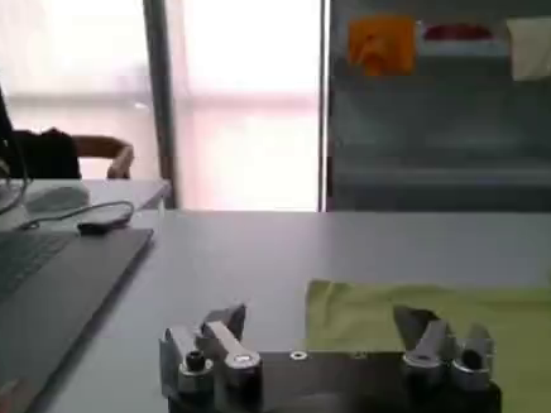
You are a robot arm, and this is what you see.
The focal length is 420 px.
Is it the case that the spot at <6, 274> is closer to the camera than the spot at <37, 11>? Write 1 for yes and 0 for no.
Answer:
1
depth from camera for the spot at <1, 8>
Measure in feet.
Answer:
roughly 5.9 ft
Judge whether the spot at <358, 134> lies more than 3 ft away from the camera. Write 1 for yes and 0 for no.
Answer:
1
